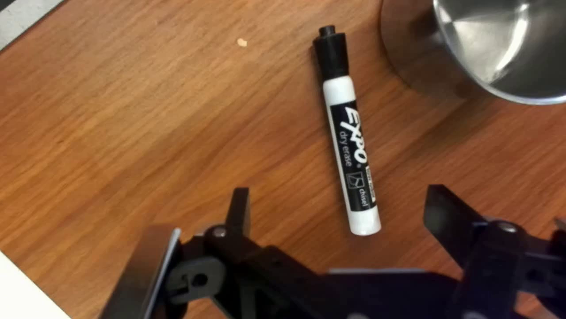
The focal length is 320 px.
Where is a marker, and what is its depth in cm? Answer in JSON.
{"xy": [329, 43], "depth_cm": 16.9}
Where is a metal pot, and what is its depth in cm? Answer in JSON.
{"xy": [466, 44], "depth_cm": 18.6}
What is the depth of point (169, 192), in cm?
19.4
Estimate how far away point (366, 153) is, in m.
0.183
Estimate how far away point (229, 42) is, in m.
0.182
